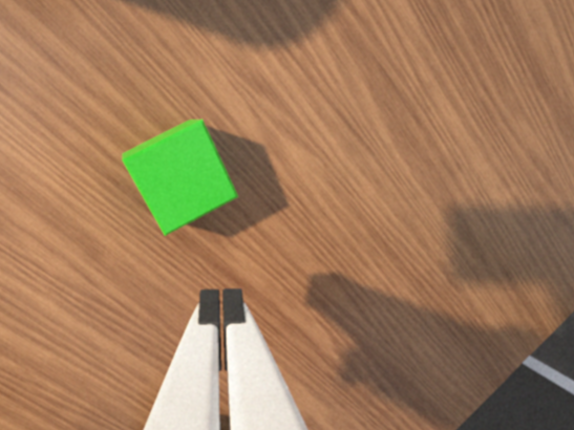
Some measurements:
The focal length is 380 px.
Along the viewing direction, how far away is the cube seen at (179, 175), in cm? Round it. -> About 14 centimetres from the camera.
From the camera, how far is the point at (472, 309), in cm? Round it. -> The camera is 27 centimetres from the point at (472, 309).
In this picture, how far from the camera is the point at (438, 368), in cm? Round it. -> Close to 27 centimetres.
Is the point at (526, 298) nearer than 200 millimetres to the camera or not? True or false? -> false
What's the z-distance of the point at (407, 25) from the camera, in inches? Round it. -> Roughly 8 inches from the viewpoint.
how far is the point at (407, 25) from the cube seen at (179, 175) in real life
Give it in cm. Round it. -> Around 14 centimetres, point to point.
